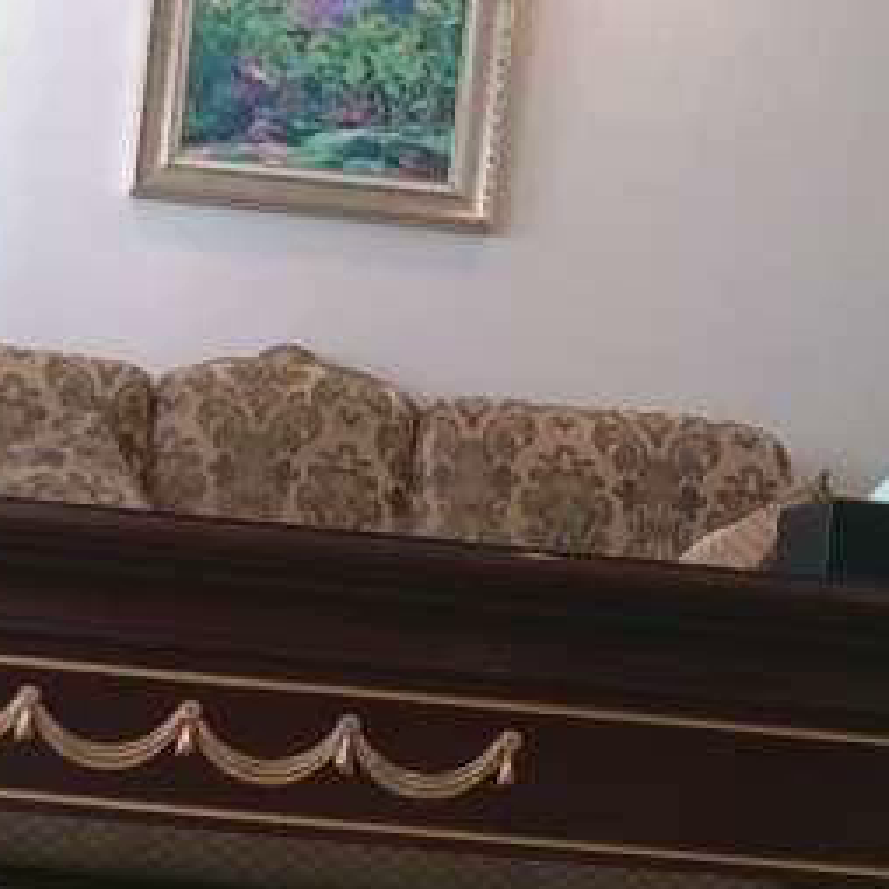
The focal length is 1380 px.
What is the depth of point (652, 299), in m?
3.048
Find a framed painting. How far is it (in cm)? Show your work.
Pixel: (330, 57)
Edges: (152, 48), (504, 84)
Span in pixels = sqrt((504 - 152)^2 + (84 - 48)^2) = 354 px
Real span ≈ 78.4 cm
Distance = focal length * real span / span in pixels = 1380 * 78.4 / 354 = 305.6 cm
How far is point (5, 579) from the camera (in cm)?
92.8
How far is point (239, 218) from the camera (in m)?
3.045
